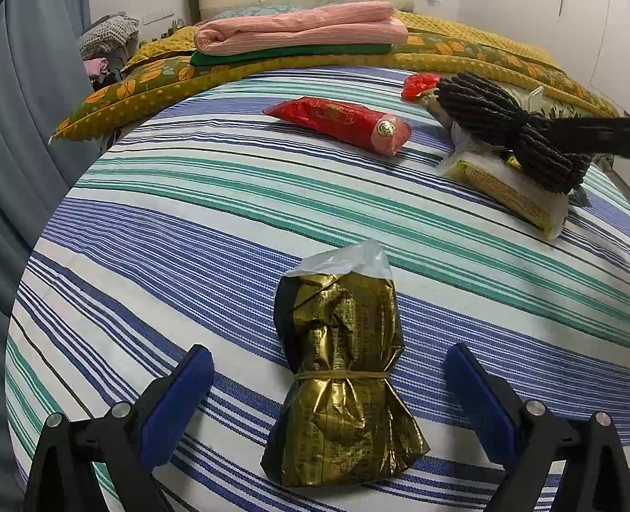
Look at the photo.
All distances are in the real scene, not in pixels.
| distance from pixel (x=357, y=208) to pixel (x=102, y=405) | 17.8 cm. |
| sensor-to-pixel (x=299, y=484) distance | 6.5 cm. |
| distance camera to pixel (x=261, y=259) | 14.6 cm. |
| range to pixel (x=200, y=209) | 17.4 cm. |
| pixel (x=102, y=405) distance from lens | 9.5 cm. |
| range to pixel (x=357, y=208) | 16.8 cm. |
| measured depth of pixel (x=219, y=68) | 34.5 cm. |
